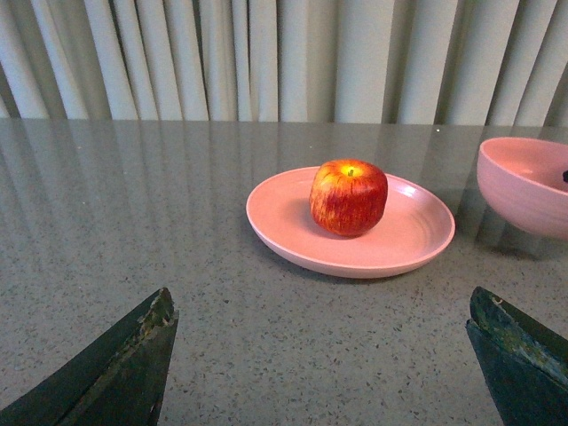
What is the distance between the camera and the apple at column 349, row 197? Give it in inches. 11.7 inches.
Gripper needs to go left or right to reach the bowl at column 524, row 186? Right.
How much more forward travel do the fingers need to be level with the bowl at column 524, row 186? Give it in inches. 6.7 inches.
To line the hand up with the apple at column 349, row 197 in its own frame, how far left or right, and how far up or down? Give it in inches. 1.8 inches to the right / 2.5 inches down.
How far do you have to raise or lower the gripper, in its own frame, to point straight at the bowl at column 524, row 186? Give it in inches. 1.8 inches down.
